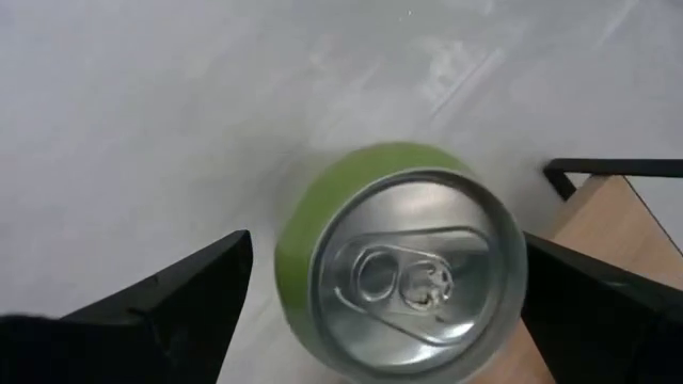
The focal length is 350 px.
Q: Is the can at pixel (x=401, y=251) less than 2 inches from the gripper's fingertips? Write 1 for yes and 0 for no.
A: 1
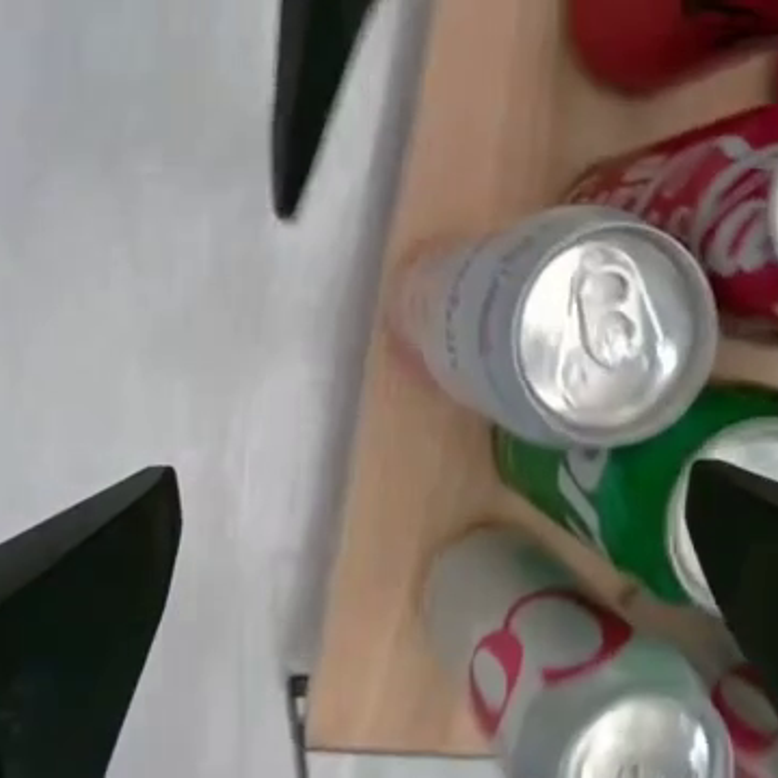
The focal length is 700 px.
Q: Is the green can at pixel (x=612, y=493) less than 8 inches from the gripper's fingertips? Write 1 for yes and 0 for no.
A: 1
